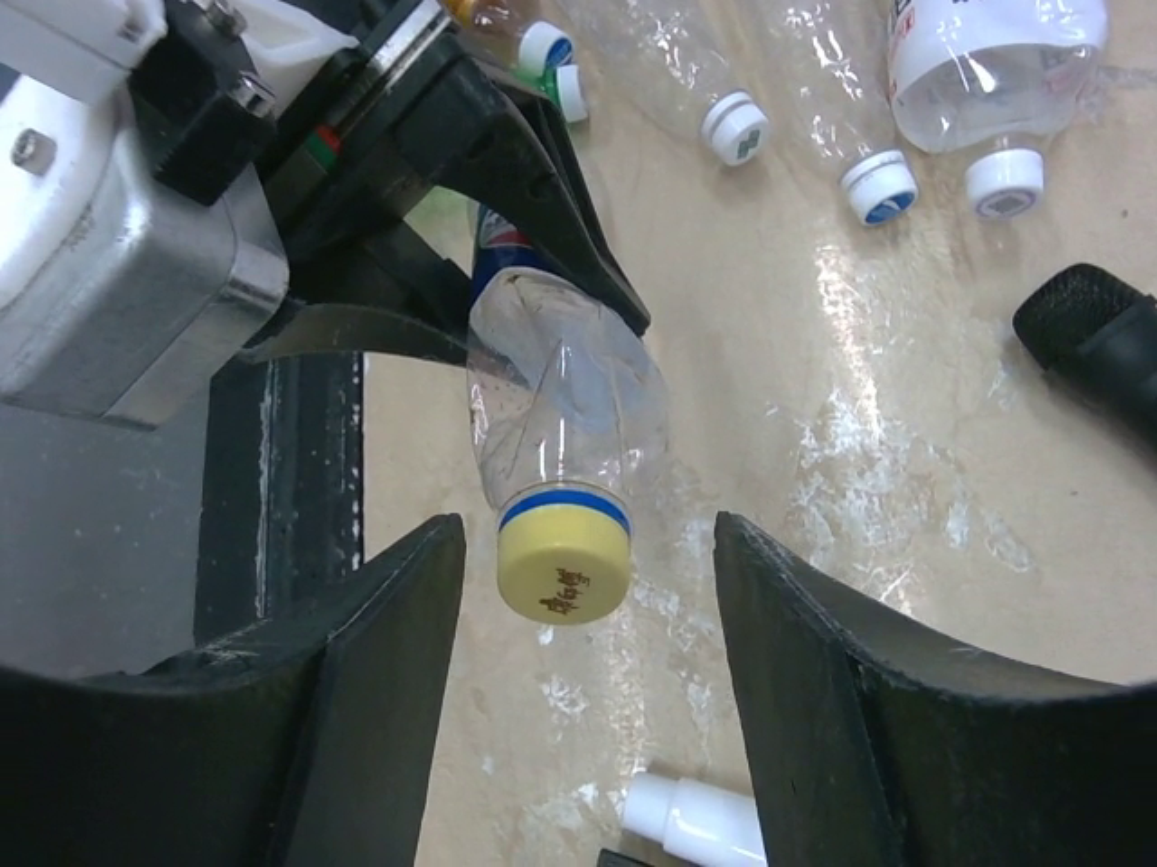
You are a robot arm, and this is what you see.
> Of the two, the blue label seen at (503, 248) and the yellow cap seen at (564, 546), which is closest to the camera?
Looks like the yellow cap.
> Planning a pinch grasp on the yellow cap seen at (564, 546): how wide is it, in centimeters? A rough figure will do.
I'd put it at 3 centimeters.
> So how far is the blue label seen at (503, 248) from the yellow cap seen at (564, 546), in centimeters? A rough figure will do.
That's roughly 11 centimeters.
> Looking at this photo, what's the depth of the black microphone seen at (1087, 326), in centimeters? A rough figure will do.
About 29 centimeters from the camera.
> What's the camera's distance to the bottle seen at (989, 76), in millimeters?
Depth: 308 millimeters.
